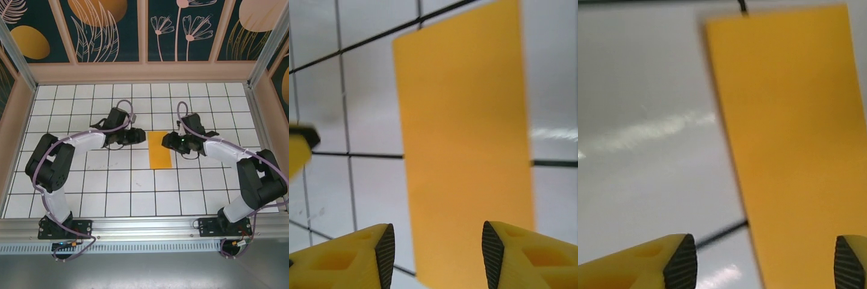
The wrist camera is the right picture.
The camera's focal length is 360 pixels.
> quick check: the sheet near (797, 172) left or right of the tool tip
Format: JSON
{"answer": "right"}
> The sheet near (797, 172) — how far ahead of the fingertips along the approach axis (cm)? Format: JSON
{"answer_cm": 8.0}
